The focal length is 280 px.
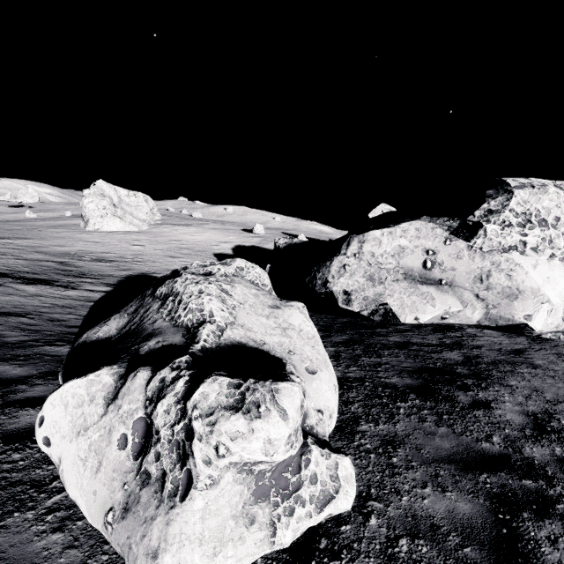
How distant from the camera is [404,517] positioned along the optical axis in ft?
11.1

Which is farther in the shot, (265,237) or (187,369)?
(265,237)

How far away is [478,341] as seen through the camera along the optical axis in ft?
40.7

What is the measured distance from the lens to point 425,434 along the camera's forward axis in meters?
5.21

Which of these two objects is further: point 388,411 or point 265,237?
point 265,237

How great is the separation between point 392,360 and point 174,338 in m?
7.56

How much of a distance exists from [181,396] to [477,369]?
31.8ft

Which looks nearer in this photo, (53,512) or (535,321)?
(53,512)

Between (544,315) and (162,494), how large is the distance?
14697mm

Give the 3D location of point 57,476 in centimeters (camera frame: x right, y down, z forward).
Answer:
(-273, 237, 344)

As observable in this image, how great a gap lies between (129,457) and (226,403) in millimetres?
1263

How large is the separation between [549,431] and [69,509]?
26.9ft

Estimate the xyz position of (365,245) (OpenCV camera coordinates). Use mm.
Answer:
(4372, -1920, 14805)

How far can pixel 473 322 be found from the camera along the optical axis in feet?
42.2

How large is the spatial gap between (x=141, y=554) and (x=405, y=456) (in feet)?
12.9

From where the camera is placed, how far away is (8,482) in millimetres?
3250

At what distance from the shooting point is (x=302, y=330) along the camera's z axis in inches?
211

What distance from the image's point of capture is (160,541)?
2162 millimetres

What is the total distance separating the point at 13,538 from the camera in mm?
2670

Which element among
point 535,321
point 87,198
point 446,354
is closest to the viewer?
point 446,354

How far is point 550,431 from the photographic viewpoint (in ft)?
18.8

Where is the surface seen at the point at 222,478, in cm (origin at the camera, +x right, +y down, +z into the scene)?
(-47, 156, 224)

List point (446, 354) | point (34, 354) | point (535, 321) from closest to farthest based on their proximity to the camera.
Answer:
point (34, 354)
point (446, 354)
point (535, 321)
